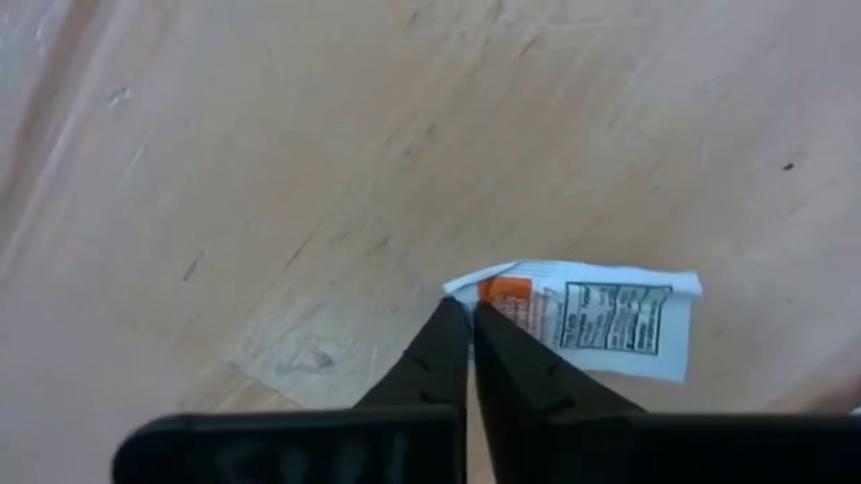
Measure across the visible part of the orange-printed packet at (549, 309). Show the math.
Real span: about 5.5 cm
Edge pixels: (455, 297), (687, 327)
Span in the image = sqrt((687 - 455)^2 + (327 - 297)^2) = 234 px
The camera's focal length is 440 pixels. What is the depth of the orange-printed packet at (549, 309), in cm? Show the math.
Depth = focal length * real span / span in the image = 440 * 5.5 / 234 = 10.3 cm
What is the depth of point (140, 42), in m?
0.079
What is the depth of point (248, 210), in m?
0.090
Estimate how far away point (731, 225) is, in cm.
9.3
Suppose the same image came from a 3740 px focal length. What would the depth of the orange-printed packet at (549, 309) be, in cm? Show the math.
Depth = focal length * real span / span in the image = 3740 * 5.5 / 234 = 87.9 cm
